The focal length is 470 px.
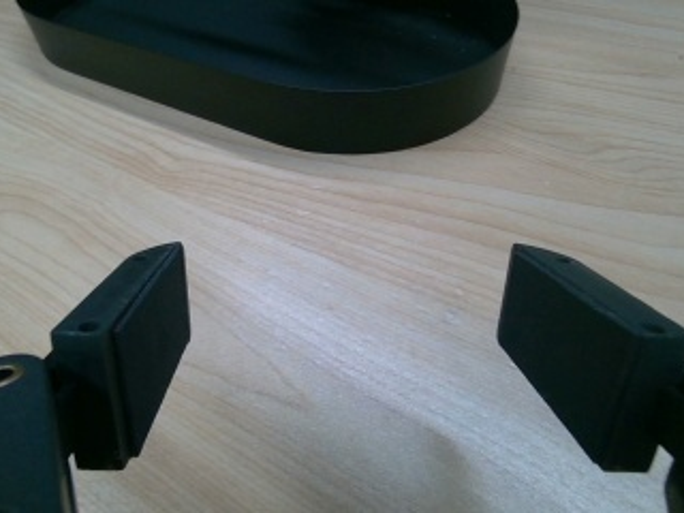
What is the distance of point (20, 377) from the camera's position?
59 millimetres

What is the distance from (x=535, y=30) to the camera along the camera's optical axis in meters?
0.272

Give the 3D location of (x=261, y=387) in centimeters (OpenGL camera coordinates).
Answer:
(-2.3, -3.8, -13.2)

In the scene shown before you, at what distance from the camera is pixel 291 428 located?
124 mm

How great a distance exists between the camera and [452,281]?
0.514 ft

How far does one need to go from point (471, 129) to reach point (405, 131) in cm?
3.6

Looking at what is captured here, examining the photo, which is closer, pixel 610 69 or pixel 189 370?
pixel 189 370

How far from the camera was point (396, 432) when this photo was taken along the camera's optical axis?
0.124 m

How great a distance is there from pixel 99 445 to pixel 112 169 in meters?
0.159

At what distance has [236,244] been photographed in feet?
0.548

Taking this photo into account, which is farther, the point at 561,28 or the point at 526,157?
the point at 561,28

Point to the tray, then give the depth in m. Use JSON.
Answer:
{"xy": [315, 105], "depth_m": 0.183}

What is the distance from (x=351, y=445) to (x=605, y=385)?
0.068m

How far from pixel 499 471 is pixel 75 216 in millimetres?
171

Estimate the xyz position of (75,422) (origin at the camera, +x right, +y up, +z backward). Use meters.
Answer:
(-0.039, -0.024, -0.065)

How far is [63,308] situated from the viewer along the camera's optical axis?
149 millimetres

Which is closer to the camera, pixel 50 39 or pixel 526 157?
pixel 526 157

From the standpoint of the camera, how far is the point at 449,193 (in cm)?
18.4
